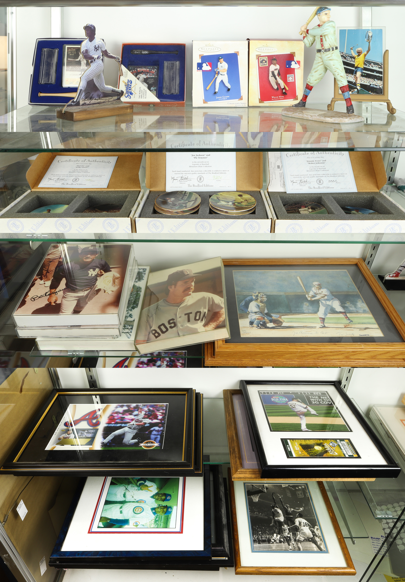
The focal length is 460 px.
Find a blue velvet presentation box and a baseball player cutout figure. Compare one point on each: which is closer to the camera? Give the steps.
Blue velvet presentation box: at (55, 71), depth ≈ 115.4 cm
Baseball player cutout figure: at (325, 57), depth ≈ 102.2 cm
Comparison: 102.2 < 115.4
Closer to the camera: baseball player cutout figure
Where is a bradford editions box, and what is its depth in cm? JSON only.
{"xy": [205, 212], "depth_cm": 107.5}
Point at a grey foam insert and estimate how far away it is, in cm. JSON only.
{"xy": [205, 208], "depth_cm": 109.3}
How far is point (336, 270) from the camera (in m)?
1.456
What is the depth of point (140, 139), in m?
0.959
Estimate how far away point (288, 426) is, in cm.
141.4
